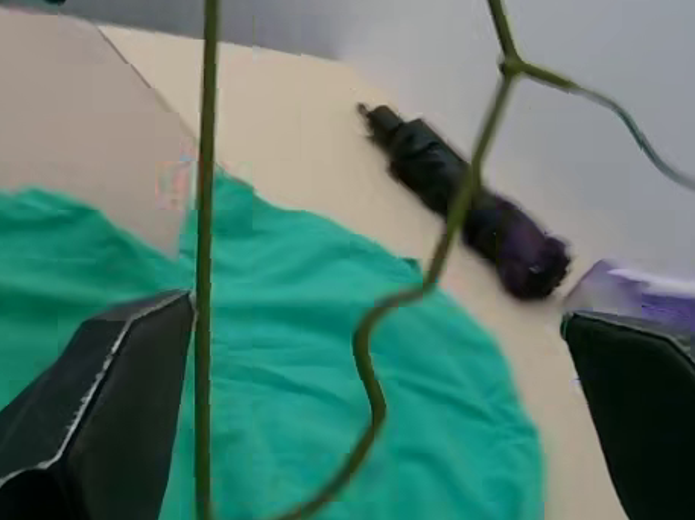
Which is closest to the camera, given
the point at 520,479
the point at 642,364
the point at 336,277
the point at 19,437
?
the point at 19,437

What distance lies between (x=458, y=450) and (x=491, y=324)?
0.171m

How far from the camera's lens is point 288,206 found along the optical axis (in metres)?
0.532

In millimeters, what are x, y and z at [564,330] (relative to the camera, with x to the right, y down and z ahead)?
(39, 13, 108)

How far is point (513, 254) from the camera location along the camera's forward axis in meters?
0.550

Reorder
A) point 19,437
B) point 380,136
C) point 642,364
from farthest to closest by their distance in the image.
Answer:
point 380,136 → point 642,364 → point 19,437

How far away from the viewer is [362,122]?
757 mm

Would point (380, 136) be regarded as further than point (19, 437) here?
Yes

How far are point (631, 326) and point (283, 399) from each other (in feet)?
0.832

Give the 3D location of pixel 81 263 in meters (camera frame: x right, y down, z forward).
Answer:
(-0.156, 0.002, 0.353)

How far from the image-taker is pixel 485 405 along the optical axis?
395mm

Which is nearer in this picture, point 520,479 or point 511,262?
point 520,479

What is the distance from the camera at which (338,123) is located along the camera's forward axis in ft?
2.374

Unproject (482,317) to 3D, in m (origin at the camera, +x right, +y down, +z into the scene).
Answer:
(0.116, 0.049, 0.513)

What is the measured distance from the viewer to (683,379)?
73mm

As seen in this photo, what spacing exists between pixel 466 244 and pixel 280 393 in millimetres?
332

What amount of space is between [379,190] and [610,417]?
546mm

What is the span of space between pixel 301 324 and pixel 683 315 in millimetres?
350

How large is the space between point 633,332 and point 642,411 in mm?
11

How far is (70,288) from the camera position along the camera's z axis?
13.12 inches

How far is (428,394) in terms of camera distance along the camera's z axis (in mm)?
387

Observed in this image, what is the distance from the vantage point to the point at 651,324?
84 millimetres

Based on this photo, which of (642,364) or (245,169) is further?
(245,169)
